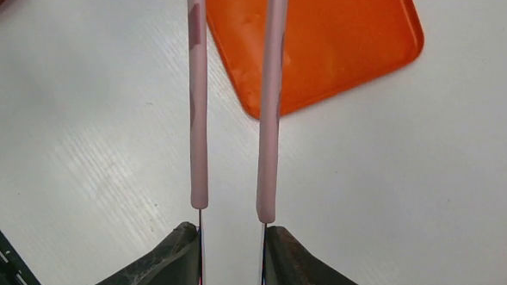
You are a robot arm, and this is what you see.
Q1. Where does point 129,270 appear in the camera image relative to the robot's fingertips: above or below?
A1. below

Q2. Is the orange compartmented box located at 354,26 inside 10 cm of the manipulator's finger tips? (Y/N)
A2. N

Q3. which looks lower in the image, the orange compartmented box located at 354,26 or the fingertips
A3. the fingertips

